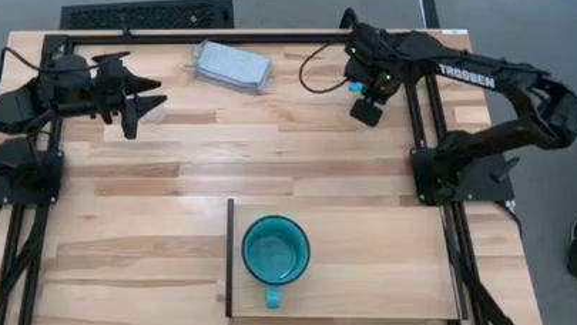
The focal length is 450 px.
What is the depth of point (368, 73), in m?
0.945
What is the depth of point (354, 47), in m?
0.889
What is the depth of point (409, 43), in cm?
80.2
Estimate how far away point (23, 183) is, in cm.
93.8
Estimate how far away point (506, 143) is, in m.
0.775
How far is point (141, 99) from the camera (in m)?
0.850
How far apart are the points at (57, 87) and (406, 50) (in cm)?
59.9
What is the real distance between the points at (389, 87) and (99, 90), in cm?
56.4
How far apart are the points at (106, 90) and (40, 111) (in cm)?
11.5
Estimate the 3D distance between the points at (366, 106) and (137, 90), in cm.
47.7
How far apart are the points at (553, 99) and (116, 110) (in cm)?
73.1
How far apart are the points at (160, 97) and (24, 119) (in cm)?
24.2
